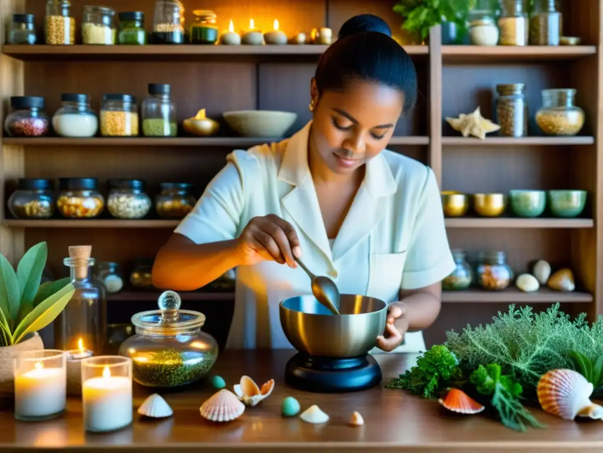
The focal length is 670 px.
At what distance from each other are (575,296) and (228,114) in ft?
5.13

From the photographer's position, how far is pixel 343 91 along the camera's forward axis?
1.59 m

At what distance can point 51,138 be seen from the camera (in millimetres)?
2588

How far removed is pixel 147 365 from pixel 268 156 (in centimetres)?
90

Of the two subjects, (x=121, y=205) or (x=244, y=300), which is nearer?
(x=244, y=300)

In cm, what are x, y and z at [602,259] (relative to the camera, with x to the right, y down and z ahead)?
(120, 13, 264)

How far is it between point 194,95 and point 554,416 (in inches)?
83.5

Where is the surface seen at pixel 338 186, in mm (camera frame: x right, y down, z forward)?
(107, -116, 1939)

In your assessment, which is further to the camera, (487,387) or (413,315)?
(413,315)

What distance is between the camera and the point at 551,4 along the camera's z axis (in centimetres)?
264

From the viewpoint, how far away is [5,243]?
2.71 meters

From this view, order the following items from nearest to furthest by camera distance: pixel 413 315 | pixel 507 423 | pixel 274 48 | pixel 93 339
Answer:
1. pixel 507 423
2. pixel 93 339
3. pixel 413 315
4. pixel 274 48

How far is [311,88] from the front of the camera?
5.71 ft

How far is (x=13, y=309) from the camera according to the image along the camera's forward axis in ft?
4.02

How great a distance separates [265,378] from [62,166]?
1.87m

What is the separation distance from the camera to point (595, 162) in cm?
262

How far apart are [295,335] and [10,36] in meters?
2.00

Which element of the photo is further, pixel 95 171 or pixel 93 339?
pixel 95 171

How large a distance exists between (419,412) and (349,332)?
186mm

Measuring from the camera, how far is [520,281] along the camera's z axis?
8.95ft

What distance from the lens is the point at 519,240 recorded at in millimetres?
2918

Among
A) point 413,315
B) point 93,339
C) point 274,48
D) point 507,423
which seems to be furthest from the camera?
point 274,48

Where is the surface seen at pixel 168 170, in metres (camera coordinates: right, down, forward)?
(-0.57, -0.24, 2.87)
